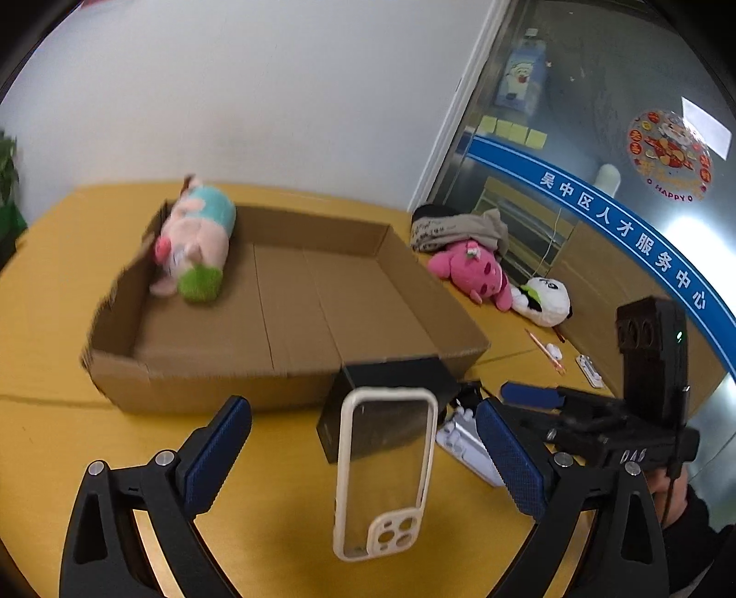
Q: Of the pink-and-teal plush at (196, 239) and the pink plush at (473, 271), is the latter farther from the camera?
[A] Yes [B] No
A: A
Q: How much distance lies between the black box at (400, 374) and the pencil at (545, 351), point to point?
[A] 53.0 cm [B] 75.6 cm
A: A
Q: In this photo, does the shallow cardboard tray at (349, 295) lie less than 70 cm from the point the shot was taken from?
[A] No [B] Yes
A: B
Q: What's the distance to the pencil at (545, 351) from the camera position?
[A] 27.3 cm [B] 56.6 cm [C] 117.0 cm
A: B
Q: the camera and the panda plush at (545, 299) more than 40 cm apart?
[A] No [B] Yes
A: B
